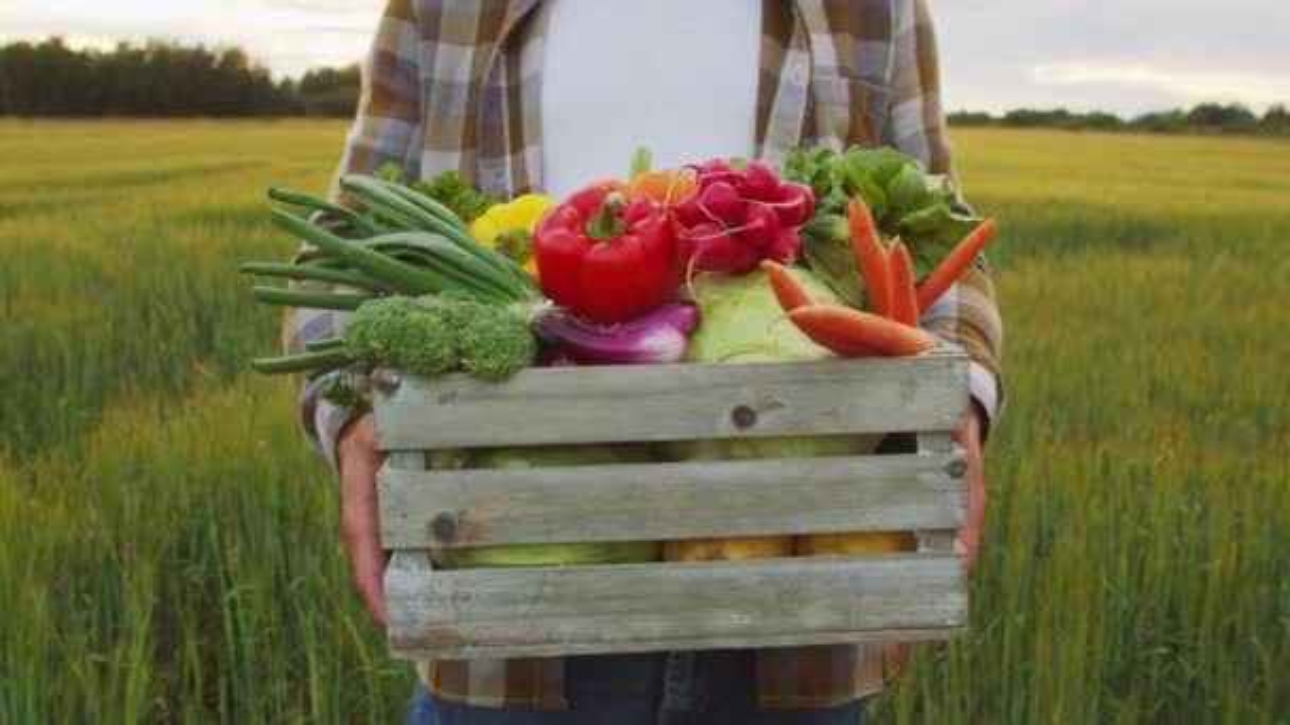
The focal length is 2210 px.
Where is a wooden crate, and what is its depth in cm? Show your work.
Pixel: (675, 507)
Opposite edges: (382, 520), (964, 494)
Size in pixels = √((964 − 382)² + (520 − 494)²) = 583 px
Physical size ≈ 40.2 cm
Distance = focal length × physical size / size in pixels = 2210 × 40.2 / 583 = 152.4 cm
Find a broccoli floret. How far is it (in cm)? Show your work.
Pixel: (440, 336)
Opposite edges: (342, 329), (535, 344)
Size in pixels = √((535 − 342)² + (344 − 329)²) = 194 px
Physical size ≈ 13.0 cm
Distance = focal length × physical size / size in pixels = 2210 × 13.0 / 194 = 148.1 cm
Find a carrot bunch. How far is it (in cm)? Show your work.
Pixel: (881, 291)
Opposite edges: (792, 321), (994, 234)
Size in pixels = √((994 − 792)² + (321 − 234)²) = 220 px
Physical size ≈ 15.2 cm
Distance = focal length × physical size / size in pixels = 2210 × 15.2 / 220 = 152.7 cm
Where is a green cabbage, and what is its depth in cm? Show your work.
Pixel: (546, 550)
Opposite edges: (431, 552), (656, 543)
Size in pixels = √((656 − 431)² + (552 − 543)²) = 225 px
Physical size ≈ 15.8 cm
Distance = focal length × physical size / size in pixels = 2210 × 15.8 / 225 = 155.2 cm
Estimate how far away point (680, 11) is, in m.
1.89
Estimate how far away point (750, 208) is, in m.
1.55
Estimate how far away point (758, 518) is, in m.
1.53
